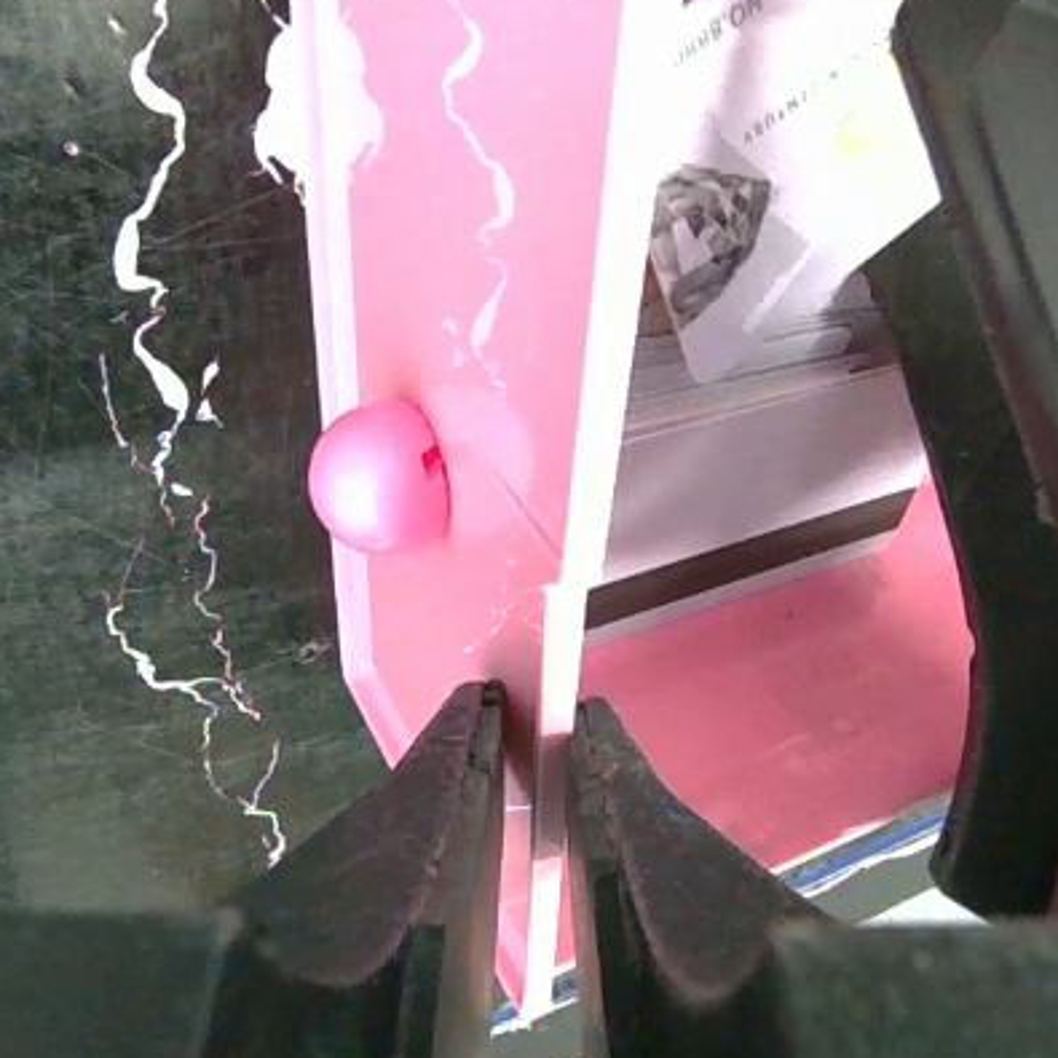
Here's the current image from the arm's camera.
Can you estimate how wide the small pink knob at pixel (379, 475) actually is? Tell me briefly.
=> Close to 0.6 inches.
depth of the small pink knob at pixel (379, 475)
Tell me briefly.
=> Somewhere near 5.2 inches.
